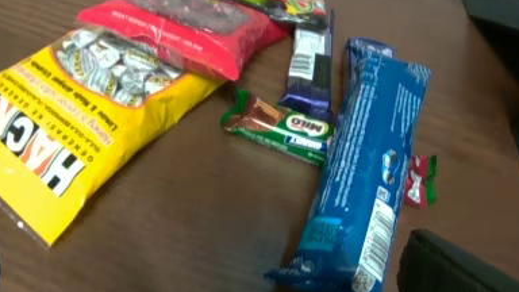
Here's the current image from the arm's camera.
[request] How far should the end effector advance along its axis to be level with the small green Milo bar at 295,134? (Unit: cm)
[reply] About 17.2 centimeters.
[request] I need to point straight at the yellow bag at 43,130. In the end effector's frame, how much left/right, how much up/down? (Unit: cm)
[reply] Left 8.5 centimeters; down 5.4 centimeters.
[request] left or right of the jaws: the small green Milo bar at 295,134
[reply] Right.
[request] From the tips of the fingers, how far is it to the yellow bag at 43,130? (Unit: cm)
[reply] About 17.4 centimeters.
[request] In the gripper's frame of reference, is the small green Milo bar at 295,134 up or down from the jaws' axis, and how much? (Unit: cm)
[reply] Down 7.4 centimeters.
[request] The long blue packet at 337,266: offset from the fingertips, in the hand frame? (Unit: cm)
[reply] Right 6.5 centimeters; down 8.6 centimeters; forward 7.5 centimeters.
